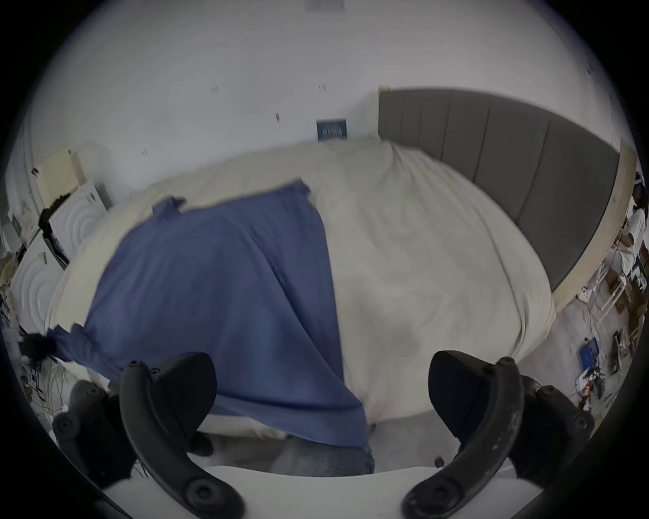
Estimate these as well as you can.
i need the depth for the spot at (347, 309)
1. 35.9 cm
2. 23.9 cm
2. 23.9 cm
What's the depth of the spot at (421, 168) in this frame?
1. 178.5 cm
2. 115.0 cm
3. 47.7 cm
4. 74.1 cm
3. 47.7 cm
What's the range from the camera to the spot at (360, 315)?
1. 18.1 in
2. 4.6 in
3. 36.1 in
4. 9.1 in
4. 9.1 in
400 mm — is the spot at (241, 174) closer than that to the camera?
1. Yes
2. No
2. No
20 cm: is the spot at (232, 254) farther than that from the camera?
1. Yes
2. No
1. Yes
